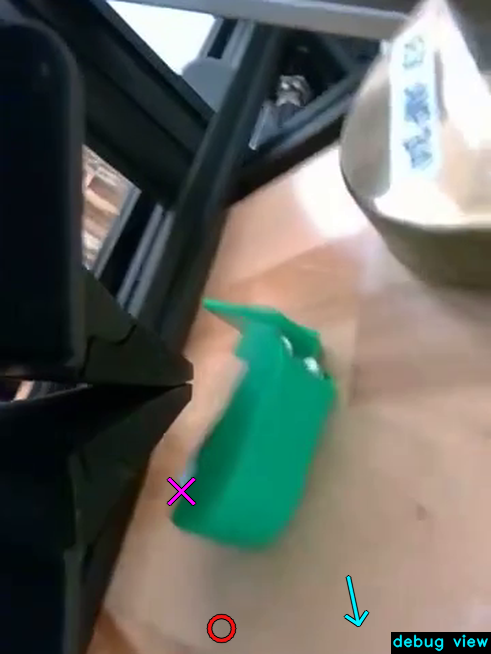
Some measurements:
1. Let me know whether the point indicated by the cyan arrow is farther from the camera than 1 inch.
yes
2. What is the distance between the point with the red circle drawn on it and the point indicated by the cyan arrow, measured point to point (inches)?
1.1 inches
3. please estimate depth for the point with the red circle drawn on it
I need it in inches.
3.1 inches
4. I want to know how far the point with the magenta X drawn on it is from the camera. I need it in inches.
3.2 inches
